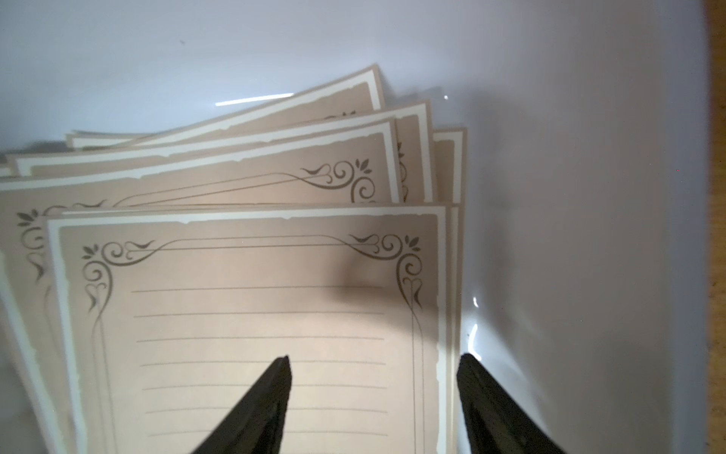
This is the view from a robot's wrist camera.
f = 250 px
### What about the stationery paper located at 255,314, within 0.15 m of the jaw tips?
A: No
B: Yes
B

